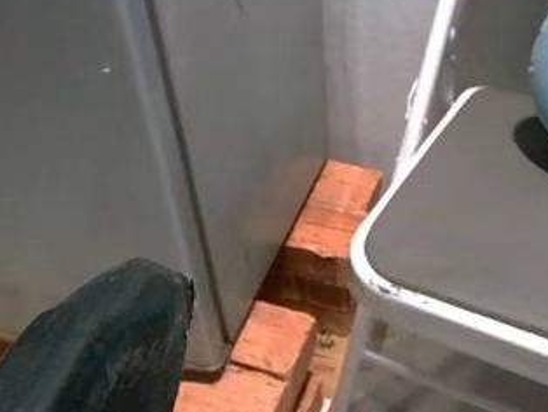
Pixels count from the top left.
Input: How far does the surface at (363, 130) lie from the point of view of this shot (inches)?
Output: 42.7 in
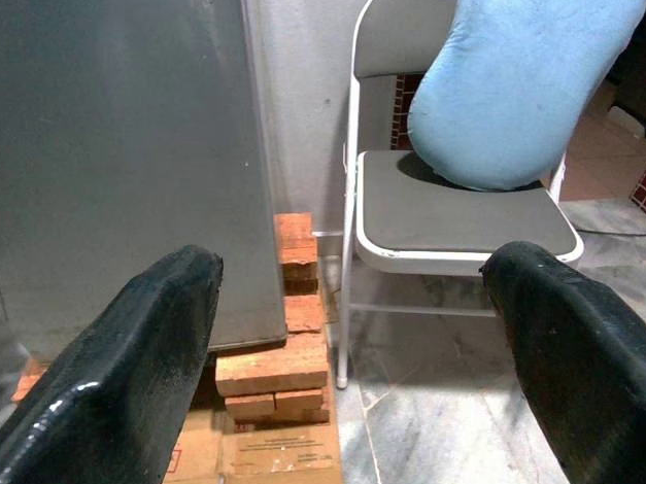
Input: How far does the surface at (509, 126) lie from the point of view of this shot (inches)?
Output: 29.8 in
